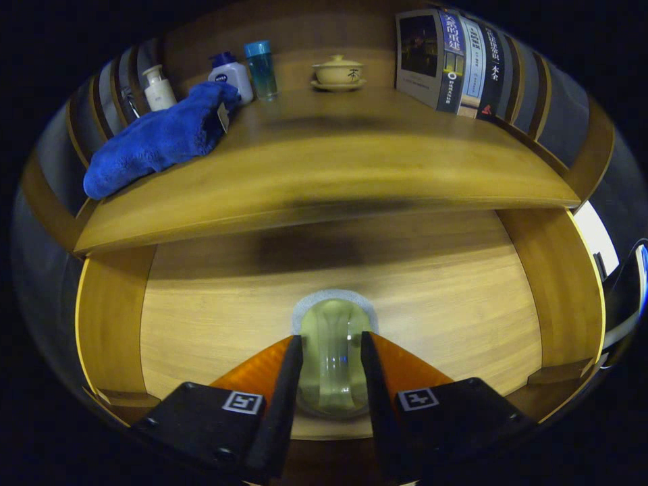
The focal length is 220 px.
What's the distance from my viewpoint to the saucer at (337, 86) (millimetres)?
Roughly 245 mm.
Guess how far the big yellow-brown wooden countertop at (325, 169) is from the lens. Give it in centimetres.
Roughly 12.3 cm.
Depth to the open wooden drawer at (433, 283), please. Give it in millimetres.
Roughly 185 mm.
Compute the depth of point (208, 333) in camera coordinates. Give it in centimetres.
Roughly 18.1 cm.
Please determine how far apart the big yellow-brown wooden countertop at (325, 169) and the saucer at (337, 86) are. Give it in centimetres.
Roughly 25.5 cm.
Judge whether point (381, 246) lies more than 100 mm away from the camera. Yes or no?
Yes.
